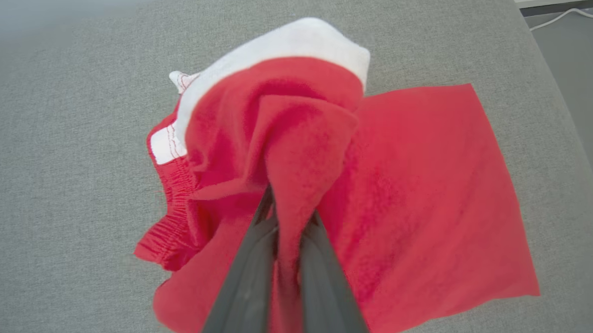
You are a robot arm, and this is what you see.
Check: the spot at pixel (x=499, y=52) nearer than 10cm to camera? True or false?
false
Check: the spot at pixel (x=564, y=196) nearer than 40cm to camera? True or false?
true
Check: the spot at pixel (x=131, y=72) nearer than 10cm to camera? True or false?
false
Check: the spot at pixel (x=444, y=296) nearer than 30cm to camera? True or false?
true
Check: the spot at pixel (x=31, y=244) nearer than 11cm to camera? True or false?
false
